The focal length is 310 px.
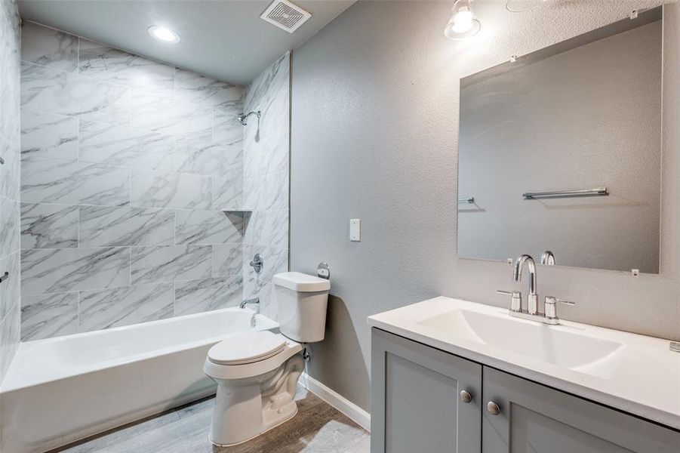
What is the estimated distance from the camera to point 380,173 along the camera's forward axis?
1.72 meters

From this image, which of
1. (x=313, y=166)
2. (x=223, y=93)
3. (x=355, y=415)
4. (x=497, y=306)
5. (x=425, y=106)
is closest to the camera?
(x=497, y=306)

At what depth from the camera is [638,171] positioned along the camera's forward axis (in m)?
0.95

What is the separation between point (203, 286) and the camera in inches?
111

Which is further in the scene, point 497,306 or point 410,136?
point 410,136

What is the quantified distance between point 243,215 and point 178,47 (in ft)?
4.85

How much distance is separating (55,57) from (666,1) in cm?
328

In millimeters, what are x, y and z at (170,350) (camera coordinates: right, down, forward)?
(-1091, 801, 1973)

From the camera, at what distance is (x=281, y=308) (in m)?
2.06

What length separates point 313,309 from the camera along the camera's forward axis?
6.35 ft

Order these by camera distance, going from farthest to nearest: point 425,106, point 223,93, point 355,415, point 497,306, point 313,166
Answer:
point 223,93 > point 313,166 > point 355,415 > point 425,106 > point 497,306

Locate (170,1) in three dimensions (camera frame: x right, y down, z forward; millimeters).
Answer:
(-1027, -1363, 1849)

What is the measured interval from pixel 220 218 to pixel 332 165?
1.46 meters

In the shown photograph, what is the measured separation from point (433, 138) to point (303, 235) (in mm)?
1194

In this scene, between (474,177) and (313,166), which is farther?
(313,166)

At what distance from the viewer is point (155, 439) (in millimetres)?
1700

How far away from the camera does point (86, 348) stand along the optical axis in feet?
7.20

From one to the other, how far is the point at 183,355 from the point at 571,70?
8.13 feet

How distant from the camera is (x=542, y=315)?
3.56ft

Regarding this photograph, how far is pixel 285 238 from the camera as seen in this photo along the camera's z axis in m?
2.42

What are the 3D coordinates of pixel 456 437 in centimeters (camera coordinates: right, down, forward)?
(33, 60, 87)

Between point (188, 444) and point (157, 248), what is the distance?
5.02 feet
